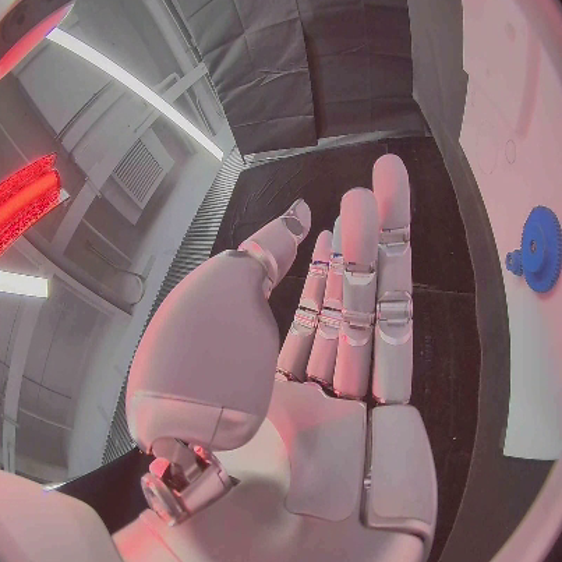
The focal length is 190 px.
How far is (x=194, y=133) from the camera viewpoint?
4.628 feet

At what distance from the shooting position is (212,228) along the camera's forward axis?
1197 mm

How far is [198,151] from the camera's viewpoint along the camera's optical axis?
181.1 cm

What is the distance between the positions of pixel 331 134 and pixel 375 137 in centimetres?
29.9

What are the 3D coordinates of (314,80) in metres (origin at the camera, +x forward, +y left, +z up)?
(0.890, -0.222, 0.970)

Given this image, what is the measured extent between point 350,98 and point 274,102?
1.631 feet

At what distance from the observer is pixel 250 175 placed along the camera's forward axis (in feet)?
4.276

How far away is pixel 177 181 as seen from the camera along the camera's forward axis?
5.465 feet

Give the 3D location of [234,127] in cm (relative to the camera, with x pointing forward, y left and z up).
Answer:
(121.6, 33.6, 92.8)

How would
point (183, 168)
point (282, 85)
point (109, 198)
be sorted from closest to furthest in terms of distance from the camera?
point (282, 85) → point (109, 198) → point (183, 168)

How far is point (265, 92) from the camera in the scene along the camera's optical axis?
1004mm

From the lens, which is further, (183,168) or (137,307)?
(183,168)

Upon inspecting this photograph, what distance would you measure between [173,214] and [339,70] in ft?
5.405

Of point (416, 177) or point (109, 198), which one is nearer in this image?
point (416, 177)

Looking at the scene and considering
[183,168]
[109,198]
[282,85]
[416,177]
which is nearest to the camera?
[416,177]

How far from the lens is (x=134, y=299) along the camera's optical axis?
128.0cm

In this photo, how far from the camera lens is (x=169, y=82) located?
63.58 inches

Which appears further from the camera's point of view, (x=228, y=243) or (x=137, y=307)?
(x=137, y=307)

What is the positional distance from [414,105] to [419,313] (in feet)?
3.140

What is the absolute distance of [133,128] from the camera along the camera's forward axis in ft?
3.866

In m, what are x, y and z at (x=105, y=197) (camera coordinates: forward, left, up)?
(1.116, 1.497, 0.564)

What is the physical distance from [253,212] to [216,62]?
3.057 feet

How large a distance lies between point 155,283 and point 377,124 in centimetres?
184.8
